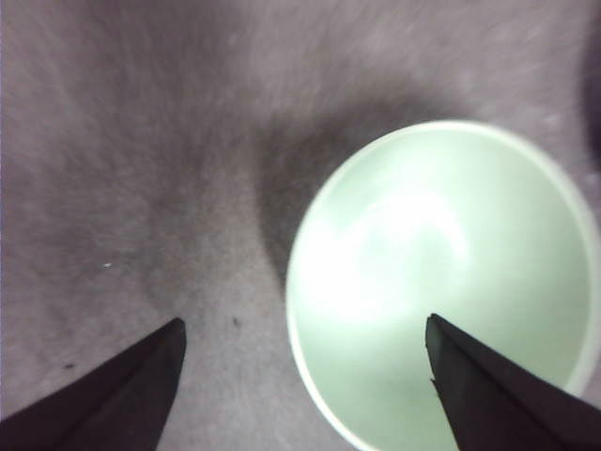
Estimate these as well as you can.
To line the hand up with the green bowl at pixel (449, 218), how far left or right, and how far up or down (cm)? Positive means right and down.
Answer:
[6.9, -0.1]
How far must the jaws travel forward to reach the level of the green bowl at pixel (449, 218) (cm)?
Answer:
9.3
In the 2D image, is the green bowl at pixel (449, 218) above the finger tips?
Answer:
yes
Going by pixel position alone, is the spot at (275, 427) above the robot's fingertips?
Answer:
no
